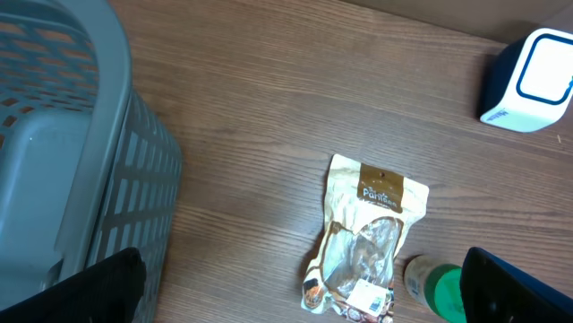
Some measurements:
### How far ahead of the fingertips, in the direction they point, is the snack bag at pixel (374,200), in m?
Still 0.274 m.

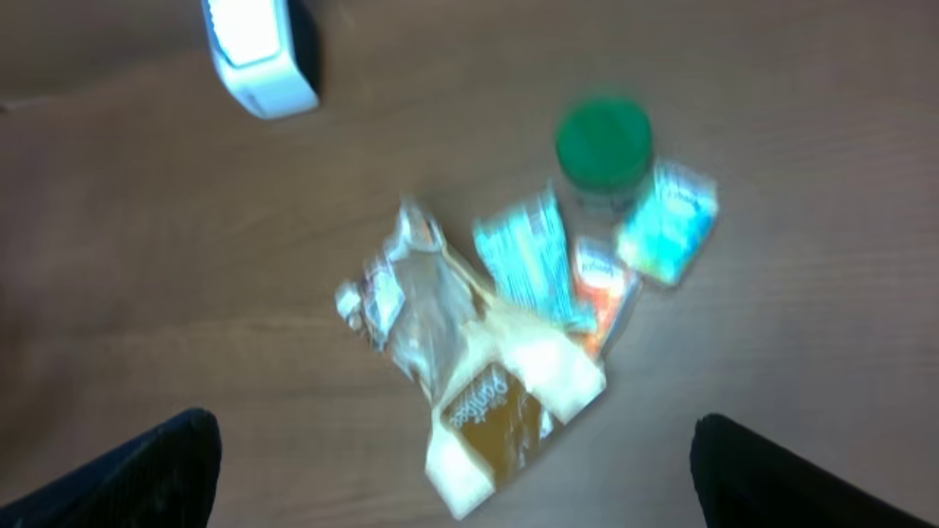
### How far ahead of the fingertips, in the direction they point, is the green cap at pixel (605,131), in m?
Still 0.269 m.

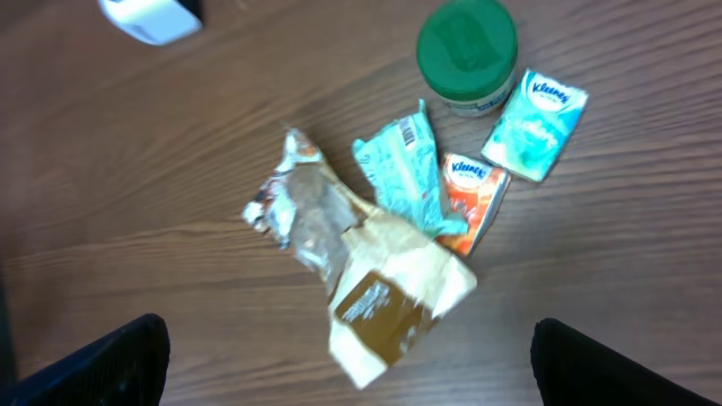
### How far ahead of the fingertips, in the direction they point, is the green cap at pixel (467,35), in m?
Still 0.196 m.

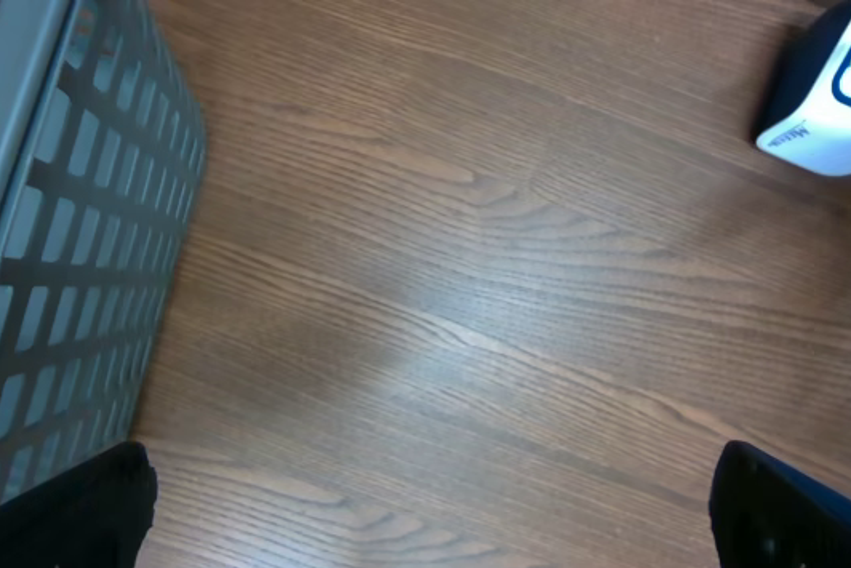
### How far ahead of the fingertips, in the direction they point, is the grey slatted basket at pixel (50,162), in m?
Still 0.118 m.

